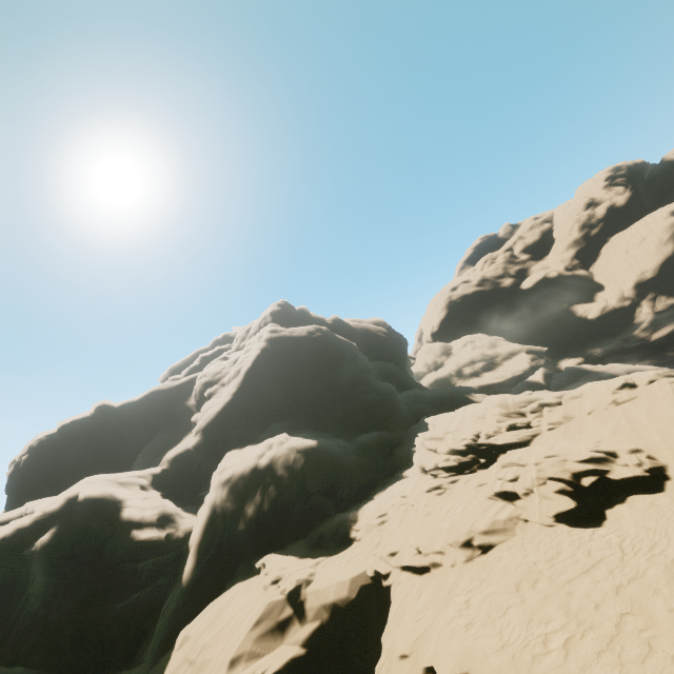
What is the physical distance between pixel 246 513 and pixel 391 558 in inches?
457

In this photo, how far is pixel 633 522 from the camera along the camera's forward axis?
10.4 metres

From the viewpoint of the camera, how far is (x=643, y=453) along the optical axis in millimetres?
12359

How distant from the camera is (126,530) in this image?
22297 mm

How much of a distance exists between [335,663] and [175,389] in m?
41.2

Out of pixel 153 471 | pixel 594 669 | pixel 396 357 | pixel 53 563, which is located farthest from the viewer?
pixel 396 357

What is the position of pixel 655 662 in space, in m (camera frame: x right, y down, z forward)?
(5.38, 5.50, 5.69)

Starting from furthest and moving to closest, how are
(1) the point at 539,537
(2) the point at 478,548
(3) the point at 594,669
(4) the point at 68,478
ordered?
(4) the point at 68,478, (2) the point at 478,548, (1) the point at 539,537, (3) the point at 594,669

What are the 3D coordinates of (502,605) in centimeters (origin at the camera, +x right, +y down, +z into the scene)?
(449, 725, 912)

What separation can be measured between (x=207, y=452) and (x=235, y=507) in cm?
1025

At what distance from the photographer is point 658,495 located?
10.9 metres

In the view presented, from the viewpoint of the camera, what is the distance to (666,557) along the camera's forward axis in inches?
314

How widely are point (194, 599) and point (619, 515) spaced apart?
884 inches

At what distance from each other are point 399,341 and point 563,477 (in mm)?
55640

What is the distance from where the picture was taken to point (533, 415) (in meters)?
19.9

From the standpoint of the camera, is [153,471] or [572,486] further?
[153,471]

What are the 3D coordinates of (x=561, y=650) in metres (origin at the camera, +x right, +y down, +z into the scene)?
(4.52, 6.30, 6.77)

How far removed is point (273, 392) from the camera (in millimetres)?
39969

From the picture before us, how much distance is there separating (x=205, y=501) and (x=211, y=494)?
7.28ft

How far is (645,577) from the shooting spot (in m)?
7.75

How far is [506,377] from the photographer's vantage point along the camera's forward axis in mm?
75250

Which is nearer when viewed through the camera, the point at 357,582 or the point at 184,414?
the point at 357,582

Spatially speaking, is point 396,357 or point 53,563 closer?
point 53,563
